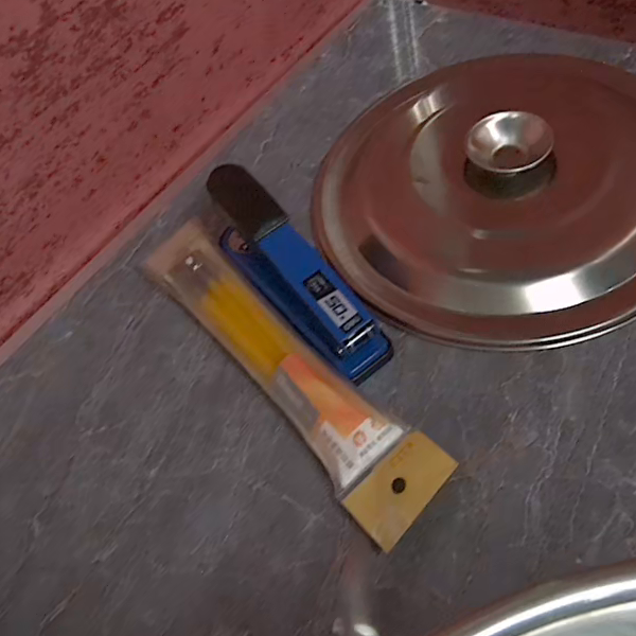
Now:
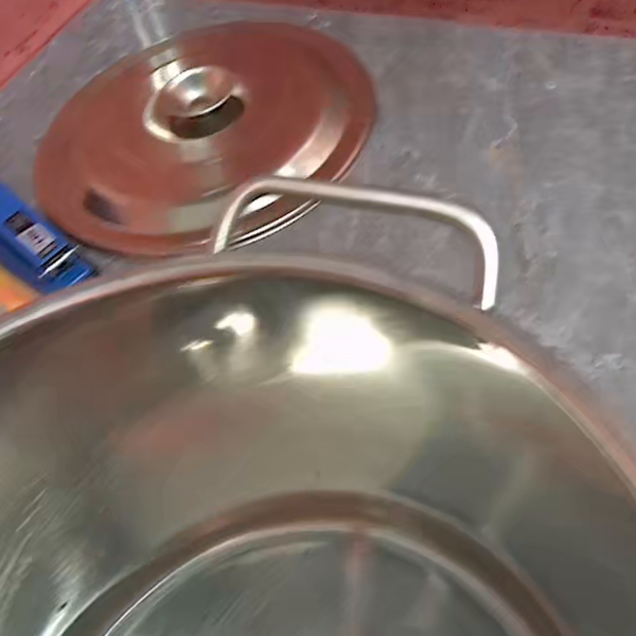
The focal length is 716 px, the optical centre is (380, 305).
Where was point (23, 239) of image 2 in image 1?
[324, 305]
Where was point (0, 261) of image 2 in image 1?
[291, 323]
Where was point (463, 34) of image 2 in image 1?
out of view
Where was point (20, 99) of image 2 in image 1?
[291, 116]
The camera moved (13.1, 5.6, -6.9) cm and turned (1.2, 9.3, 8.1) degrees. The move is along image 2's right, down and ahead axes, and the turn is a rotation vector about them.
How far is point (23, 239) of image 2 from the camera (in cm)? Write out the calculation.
Match in image 1: (324, 305)
Lens distortion: small
Corrected for the turn = (324, 305) rotated by (-1.2, -9.3, -8.1) degrees = (207, 337)
Disparity in x = 207 - 23 = 184 px
Pixels from centre = 207 - 380 = -173 px
Depth = (focal length * move right - pixels from centre * move ahead) / disparity = (716 * 13.1 - (-173) * (-6.9)) / 184 = (9379.6 - 1193.7) / 184 = 8185.9 / 184 = 44.5 cm
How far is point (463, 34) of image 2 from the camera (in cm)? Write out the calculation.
Match in image 1: out of view, so can't triangulate
Estimated depth ≈ 59.2 cm
